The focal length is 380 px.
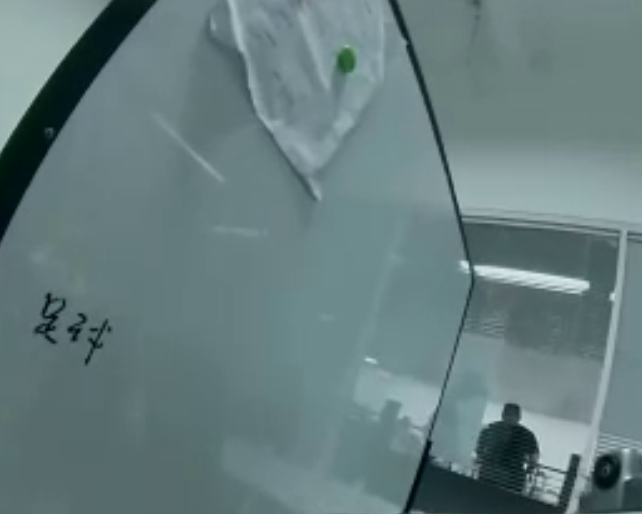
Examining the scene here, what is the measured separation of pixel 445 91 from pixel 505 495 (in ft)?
8.246

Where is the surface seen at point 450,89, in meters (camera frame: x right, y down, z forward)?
(0.878, -1.198, 2.535)

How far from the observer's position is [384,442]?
0.697 metres

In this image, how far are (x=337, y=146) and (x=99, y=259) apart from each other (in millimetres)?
282

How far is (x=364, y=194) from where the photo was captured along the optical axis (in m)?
0.492

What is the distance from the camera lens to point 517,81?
2281 mm

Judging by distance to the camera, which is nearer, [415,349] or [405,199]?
[405,199]

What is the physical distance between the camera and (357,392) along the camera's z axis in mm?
545

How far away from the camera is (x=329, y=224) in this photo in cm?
43.1

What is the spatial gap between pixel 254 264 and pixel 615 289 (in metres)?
1.854

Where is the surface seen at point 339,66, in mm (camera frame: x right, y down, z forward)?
(19, -212, 411)

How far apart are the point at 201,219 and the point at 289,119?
0.135 metres

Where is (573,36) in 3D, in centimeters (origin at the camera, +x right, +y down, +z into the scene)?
(152.5, -144.8, 200.3)

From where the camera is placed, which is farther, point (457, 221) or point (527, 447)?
point (527, 447)

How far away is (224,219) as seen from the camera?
0.300m

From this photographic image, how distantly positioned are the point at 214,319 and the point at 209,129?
0.147 metres

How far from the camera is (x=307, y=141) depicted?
37.6cm

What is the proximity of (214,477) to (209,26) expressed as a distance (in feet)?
1.223

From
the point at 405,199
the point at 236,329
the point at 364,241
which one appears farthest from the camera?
the point at 405,199

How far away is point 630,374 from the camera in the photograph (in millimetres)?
1311

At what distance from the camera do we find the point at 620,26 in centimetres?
178.5

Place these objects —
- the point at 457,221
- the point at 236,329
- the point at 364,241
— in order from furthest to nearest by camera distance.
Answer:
the point at 457,221 > the point at 364,241 > the point at 236,329

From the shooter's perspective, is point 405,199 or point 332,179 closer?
point 332,179
